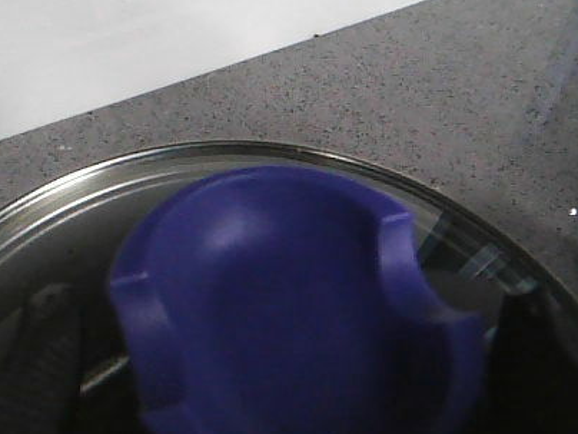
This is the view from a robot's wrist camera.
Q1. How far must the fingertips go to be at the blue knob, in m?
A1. 0.005m

